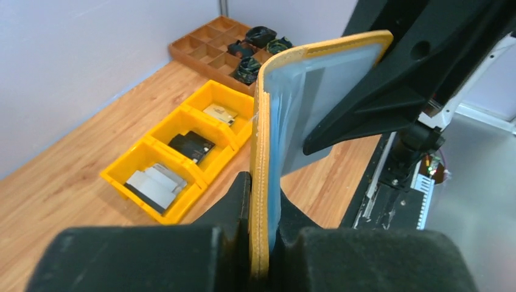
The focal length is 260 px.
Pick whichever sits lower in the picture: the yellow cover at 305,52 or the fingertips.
the fingertips
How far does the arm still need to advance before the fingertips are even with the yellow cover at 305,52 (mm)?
22
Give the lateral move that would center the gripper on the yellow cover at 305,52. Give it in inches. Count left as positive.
-0.7
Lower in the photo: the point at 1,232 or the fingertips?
the point at 1,232
